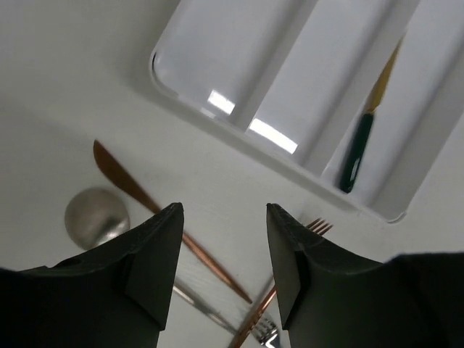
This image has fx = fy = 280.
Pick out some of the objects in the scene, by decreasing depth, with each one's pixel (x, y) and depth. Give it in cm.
- silver fork: [265, 331], 30.7 cm
- copper knife: [242, 335], 29.8 cm
- knife with green handle: [351, 166], 27.8 cm
- white cutlery tray: [286, 84], 24.9 cm
- silver spoon: [94, 217], 22.4 cm
- copper knife: [106, 163], 22.4 cm

